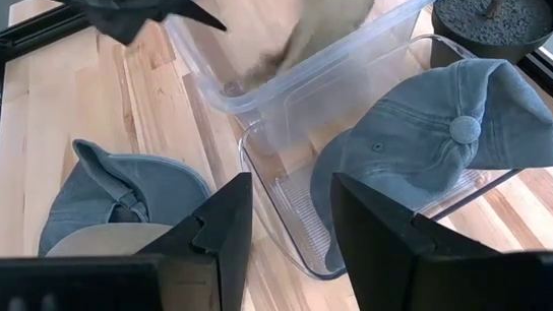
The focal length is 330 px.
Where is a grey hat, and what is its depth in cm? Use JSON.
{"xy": [442, 137], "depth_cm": 21.4}
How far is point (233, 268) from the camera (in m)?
0.07
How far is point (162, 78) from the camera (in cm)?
52.2
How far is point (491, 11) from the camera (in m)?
0.35
